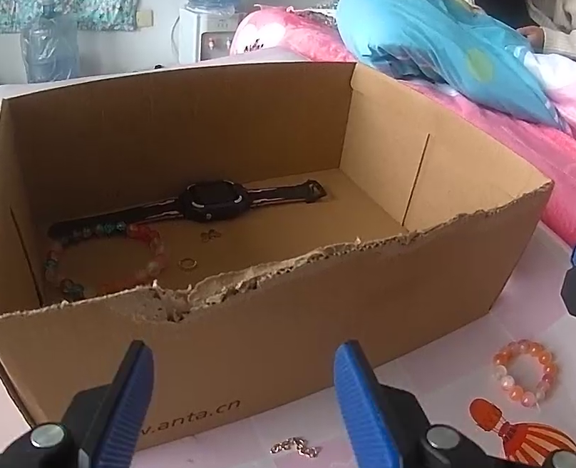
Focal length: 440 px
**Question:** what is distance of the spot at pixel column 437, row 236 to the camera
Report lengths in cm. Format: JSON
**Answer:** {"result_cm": 18.6}

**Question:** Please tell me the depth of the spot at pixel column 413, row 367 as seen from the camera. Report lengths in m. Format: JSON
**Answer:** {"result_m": 0.255}

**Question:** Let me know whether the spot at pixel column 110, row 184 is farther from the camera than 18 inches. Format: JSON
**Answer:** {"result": false}

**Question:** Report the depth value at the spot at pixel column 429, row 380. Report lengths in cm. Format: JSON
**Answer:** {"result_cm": 24.8}

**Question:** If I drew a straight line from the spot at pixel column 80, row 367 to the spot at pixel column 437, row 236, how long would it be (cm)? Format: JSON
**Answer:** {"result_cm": 15.3}

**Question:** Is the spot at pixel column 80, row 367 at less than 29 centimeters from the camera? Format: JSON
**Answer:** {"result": true}

